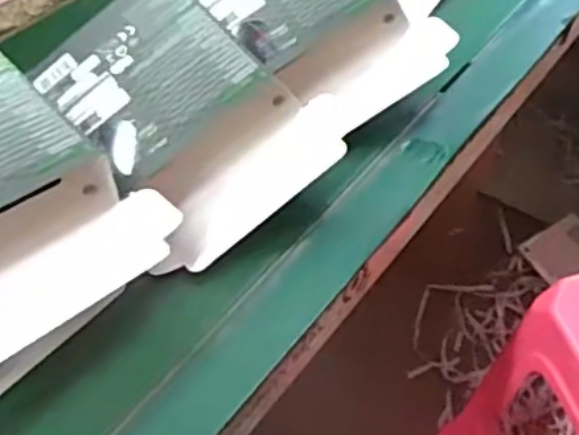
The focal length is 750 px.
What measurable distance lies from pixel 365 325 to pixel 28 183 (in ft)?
3.296

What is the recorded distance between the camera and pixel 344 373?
1.407 meters

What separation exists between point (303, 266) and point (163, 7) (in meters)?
0.262

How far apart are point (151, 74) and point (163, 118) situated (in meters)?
0.049

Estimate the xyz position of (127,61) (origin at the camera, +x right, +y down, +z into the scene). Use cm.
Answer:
(-13.7, -13.4, 65.2)

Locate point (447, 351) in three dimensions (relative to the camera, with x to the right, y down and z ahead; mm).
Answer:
(296, 248, 1389)

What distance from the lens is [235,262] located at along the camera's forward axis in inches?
23.10

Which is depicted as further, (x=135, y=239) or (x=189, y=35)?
(x=189, y=35)

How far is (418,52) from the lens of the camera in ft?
2.260

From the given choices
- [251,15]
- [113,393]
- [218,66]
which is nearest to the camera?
[113,393]

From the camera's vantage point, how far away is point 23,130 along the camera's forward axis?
1.762ft

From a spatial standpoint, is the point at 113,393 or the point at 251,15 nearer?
the point at 113,393

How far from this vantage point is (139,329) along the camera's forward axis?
21.94 inches

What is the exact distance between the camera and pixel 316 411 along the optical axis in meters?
1.371

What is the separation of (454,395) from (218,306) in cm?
88.9

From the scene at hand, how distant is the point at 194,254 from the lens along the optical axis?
58.4 centimetres

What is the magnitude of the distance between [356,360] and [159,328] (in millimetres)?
904

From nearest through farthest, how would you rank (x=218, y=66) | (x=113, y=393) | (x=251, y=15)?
(x=113, y=393) < (x=218, y=66) < (x=251, y=15)

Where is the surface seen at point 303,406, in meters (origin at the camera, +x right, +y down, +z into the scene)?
(0.027, 0.343, 1.377)

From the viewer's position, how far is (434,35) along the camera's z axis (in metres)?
0.702

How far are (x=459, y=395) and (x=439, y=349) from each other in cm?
9.3

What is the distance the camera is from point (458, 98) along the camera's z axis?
72.2cm
